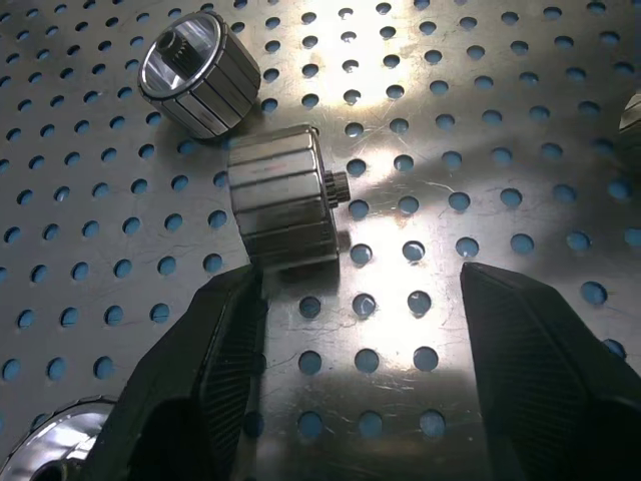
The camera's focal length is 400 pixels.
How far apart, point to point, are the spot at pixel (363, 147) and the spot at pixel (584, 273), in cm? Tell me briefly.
Estimated: 7.2 cm.
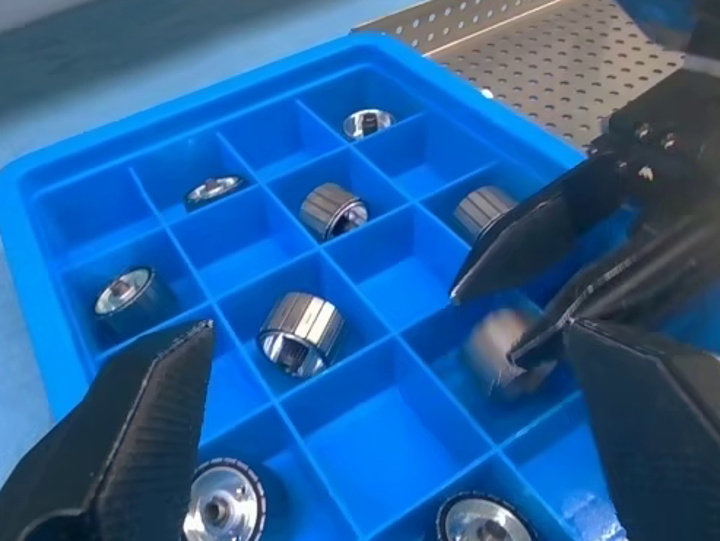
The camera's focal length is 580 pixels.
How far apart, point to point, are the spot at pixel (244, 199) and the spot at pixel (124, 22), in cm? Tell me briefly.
Estimated: 32.6 cm.
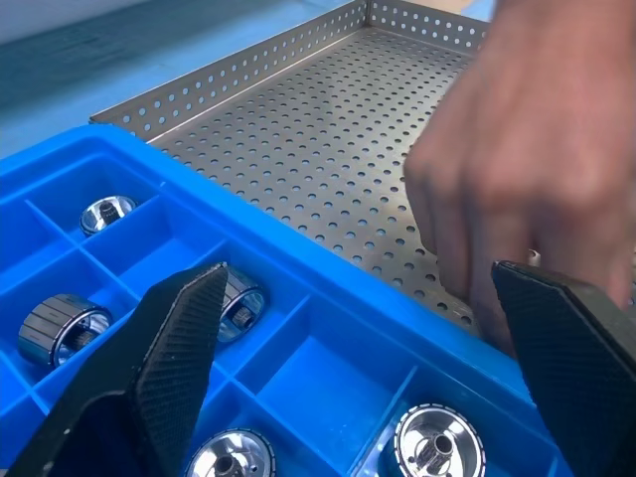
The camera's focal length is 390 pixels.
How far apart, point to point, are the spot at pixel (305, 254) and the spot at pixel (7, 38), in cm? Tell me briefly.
Estimated: 49.5 cm.
